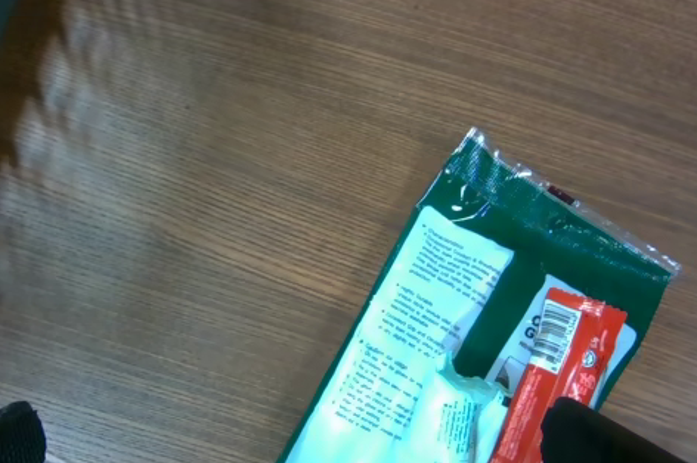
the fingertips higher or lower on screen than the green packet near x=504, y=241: lower
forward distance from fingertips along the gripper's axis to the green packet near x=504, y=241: 155 millimeters
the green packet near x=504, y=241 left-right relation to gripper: right
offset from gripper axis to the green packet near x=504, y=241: 107 millimeters right and 26 millimeters down
